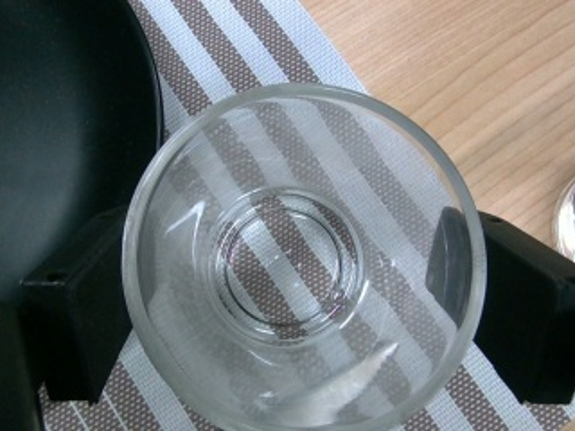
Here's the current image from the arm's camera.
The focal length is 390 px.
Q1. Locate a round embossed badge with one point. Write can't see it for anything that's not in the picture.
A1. can't see it

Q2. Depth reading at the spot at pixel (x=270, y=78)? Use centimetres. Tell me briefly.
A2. Roughly 17.2 cm from the viewpoint.

